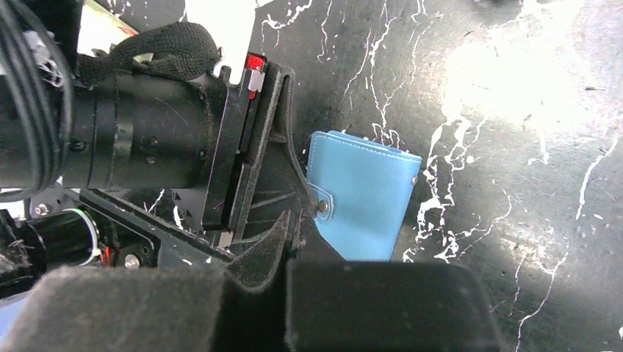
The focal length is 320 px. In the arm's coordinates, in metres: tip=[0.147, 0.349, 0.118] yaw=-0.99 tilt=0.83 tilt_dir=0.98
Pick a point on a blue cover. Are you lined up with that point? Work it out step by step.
Blue cover: pixel (362, 172)
Going straight down, the gripper lands at: (346, 190)
Offset right in the picture ≈ 0.012 m
Offset up in the picture ≈ 0.013 m
Picture right, in the arm's axes = (cos(yaw), sin(yaw)) = (cos(-0.99), sin(-0.99)) = (0.549, -0.836)
Picture up, in the arm's axes = (-sin(yaw), cos(yaw)) = (0.836, 0.549)
Move = offset right × picture right + offset up × picture up = 0.012 × (0.549, -0.836) + 0.013 × (0.836, 0.549) = (0.017, -0.003) m
Target = tip + move = (0.147, 0.349) + (0.017, -0.003) = (0.164, 0.346) m
Distance to move = √(0.017² + (-0.003)²) = 0.017 m
Lined up (within 0.02 m)? 0.017 < 0.02, so yes
